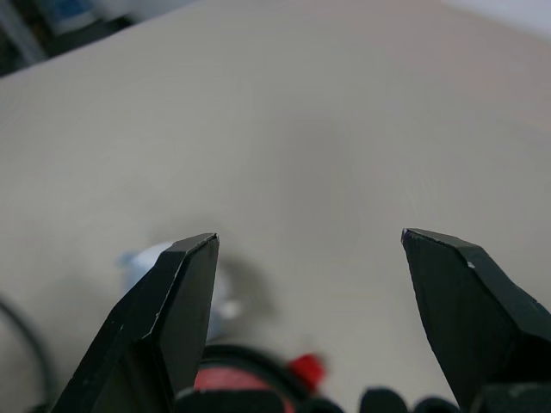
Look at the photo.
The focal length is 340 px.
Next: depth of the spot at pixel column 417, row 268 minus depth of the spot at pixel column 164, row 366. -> The gap is 31 millimetres.
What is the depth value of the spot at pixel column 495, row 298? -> Approximately 64 millimetres.
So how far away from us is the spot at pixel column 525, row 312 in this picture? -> The camera is 61 millimetres from the spot at pixel column 525, row 312.
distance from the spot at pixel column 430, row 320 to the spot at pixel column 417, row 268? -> 14 millimetres
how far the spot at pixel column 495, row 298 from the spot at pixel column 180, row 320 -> They're about 61 millimetres apart.
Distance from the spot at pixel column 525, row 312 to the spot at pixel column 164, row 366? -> It's about 67 millimetres.
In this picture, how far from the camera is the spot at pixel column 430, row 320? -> That's 85 millimetres.
